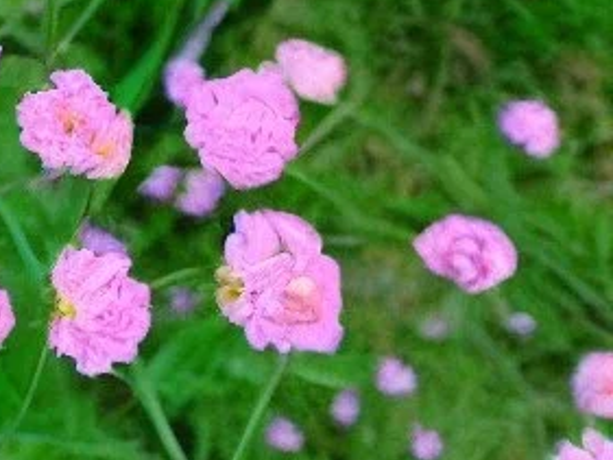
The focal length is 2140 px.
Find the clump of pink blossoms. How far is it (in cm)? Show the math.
Pixel: (280, 284)
Edge pixels: (241, 212), (317, 349)
Size in the image = sqrt((317 - 241)**2 + (349 - 212)**2) = 157 px
Real size ~ 3.6 cm
Distance = focal length * real size / size in the image = 2140 * 3.6 / 157 = 49.1 cm
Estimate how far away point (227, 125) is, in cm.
50.6
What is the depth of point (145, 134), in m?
0.588
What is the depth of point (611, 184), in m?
0.602
